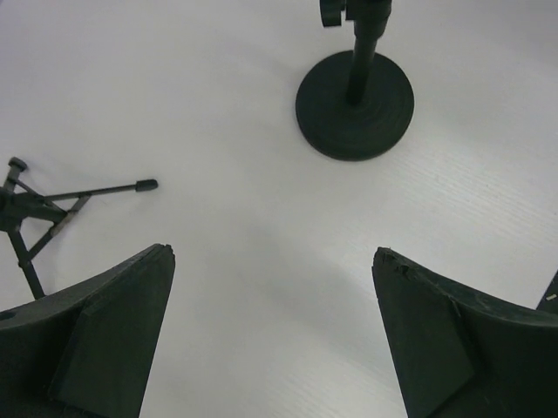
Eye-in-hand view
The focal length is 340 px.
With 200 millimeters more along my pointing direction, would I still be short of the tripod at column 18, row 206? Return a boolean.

False

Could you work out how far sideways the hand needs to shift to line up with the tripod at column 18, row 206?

Left: 21.9 centimeters

